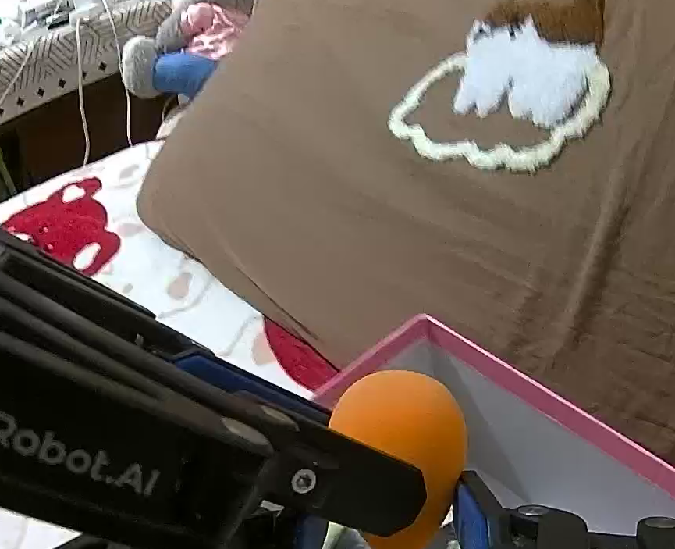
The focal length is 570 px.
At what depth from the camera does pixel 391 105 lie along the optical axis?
13.74 inches

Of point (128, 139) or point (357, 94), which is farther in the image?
point (128, 139)

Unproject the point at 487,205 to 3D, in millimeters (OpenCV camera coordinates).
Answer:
(71, -34, 273)

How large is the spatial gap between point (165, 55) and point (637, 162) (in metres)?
0.973

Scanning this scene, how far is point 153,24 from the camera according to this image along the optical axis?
1097 mm

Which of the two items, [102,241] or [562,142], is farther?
[102,241]

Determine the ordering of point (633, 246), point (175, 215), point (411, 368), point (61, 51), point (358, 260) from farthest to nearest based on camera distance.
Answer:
point (61, 51) > point (175, 215) > point (358, 260) > point (411, 368) > point (633, 246)

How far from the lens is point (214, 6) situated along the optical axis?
992 mm

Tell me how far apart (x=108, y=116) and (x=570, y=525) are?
123.7 centimetres

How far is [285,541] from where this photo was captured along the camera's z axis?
93 mm

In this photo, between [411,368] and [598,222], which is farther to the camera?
[411,368]

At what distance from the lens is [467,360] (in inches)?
9.97

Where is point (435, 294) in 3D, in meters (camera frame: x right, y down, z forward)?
(0.050, 0.010, 0.299)

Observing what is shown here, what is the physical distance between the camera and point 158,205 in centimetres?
57.3

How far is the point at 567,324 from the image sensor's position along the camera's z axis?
235 mm

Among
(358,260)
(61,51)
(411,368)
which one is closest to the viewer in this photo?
(411,368)

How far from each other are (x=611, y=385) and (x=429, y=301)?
108mm

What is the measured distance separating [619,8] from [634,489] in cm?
20.6

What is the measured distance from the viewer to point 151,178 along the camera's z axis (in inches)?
23.30

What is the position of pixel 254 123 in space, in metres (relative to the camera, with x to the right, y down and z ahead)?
(-0.067, -0.122, 0.460)

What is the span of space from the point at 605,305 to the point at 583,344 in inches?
0.78

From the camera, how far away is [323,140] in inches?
15.37

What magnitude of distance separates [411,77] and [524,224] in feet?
0.451
